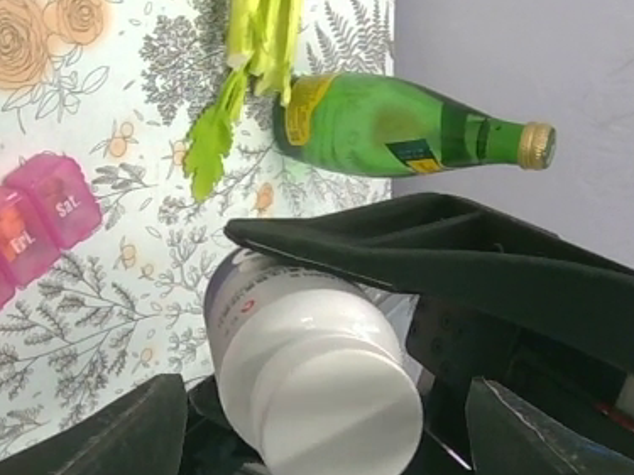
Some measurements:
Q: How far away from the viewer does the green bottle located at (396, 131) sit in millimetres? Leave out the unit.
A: 419
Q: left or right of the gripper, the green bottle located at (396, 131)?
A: right
